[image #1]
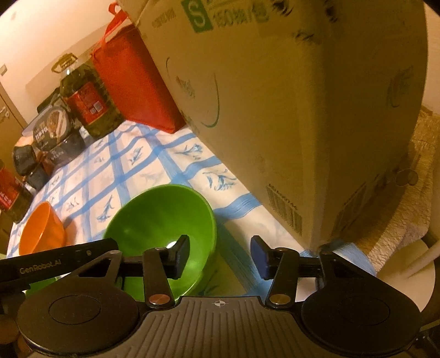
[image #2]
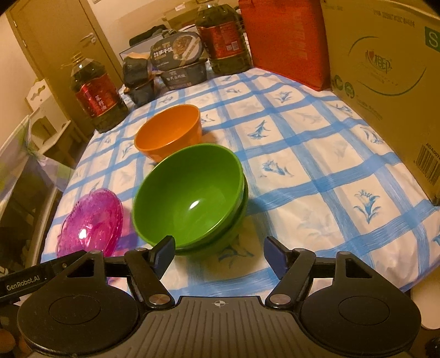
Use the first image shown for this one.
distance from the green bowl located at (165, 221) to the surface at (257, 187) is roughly 119 millimetres
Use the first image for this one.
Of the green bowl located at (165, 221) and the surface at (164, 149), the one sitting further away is the surface at (164, 149).
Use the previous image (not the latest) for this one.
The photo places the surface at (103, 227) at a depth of 354 millimetres.
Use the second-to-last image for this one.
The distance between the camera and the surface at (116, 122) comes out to 651 millimetres.
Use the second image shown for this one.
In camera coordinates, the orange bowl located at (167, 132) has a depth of 463 millimetres.
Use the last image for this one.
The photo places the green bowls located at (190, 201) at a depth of 323 millimetres.
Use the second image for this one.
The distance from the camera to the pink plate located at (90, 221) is 385 millimetres.
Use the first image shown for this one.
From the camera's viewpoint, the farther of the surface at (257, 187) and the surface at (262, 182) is the surface at (257, 187).
